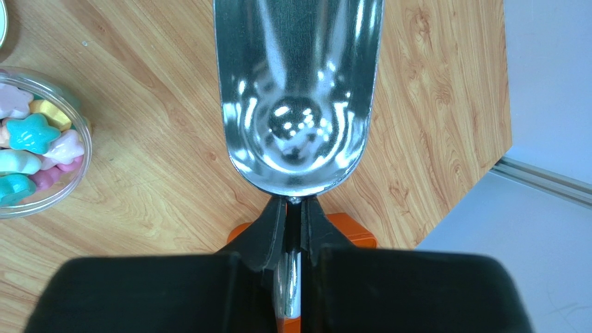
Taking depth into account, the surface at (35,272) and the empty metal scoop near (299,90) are 0.290 metres apart.
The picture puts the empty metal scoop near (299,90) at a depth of 0.106 metres.
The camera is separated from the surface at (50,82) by 0.211 metres.
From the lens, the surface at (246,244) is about 0.083 metres away.
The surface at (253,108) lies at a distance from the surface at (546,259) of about 0.639 metres.
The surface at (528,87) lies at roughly 0.480 metres from the camera.
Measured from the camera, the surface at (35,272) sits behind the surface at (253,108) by 0.143 metres.
